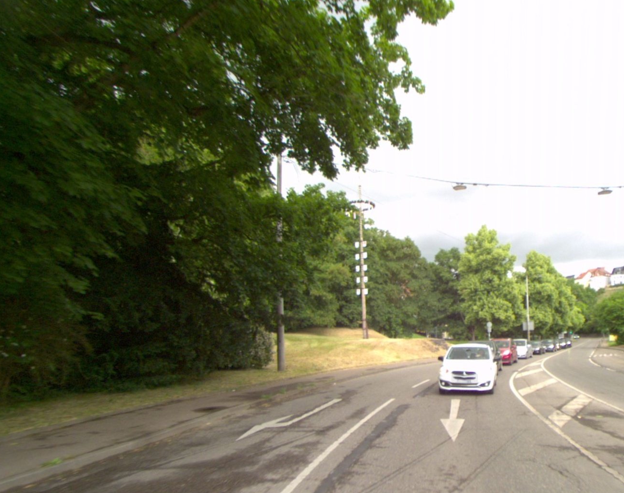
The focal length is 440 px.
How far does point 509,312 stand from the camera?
153ft

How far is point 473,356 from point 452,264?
57.1 m

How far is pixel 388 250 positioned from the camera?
2924 inches

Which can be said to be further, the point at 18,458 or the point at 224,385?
the point at 224,385

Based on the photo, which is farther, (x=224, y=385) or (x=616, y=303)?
(x=616, y=303)

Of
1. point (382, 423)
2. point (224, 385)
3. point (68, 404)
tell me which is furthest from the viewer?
point (224, 385)

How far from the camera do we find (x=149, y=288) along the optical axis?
1462cm

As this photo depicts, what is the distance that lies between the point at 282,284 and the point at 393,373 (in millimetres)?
9829

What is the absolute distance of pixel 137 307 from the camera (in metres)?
14.3

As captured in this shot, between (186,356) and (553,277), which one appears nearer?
(186,356)

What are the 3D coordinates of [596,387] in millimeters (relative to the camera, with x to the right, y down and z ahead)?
(9349, 4399, 12213)

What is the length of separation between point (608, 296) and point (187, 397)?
2278 inches

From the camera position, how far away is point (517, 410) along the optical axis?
29.1 ft

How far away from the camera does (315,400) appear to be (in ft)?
40.9

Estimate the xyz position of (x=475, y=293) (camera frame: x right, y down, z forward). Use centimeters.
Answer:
(1948, 505, 5000)

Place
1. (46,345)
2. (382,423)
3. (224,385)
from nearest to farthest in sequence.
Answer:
(382,423) → (46,345) → (224,385)

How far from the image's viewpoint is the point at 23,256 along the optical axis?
10124mm

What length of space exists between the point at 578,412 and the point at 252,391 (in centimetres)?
1018

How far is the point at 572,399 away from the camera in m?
10.0

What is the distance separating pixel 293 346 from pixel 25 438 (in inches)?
944

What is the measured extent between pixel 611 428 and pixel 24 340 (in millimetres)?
12346

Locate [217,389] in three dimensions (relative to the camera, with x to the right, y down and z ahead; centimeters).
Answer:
(-302, 472, 1516)

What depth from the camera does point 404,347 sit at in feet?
111
